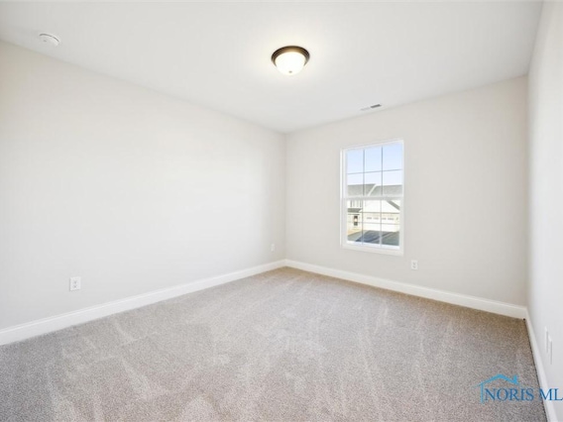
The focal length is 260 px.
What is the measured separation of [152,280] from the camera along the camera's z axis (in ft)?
9.79

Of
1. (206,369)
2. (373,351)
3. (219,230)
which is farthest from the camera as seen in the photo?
(219,230)

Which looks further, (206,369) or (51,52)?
(51,52)

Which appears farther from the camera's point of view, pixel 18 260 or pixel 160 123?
pixel 160 123

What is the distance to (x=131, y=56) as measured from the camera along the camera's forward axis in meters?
2.30

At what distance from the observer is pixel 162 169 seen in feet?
10.1

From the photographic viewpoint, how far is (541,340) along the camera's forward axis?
74.8 inches

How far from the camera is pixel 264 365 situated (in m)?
1.90

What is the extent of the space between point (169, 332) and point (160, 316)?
15.3 inches

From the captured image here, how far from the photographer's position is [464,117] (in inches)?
122

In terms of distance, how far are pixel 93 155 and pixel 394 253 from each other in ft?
12.3

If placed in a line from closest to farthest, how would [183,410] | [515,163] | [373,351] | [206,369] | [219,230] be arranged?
[183,410]
[206,369]
[373,351]
[515,163]
[219,230]

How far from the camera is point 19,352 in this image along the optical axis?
1919 mm

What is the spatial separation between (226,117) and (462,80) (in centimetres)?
290

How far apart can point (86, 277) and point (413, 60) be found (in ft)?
12.3

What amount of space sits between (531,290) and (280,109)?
333 centimetres

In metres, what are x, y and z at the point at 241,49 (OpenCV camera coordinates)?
(-0.35, -1.40, 2.23)

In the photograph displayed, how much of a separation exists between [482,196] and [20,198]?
4540mm

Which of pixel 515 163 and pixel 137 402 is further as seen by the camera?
pixel 515 163

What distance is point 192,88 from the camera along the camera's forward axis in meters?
2.96

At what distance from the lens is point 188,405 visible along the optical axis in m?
1.49

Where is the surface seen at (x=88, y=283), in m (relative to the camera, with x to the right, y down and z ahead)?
(-1.93, 0.73, 2.50)

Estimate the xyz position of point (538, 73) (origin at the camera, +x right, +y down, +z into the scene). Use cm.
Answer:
(197, -106, 211)
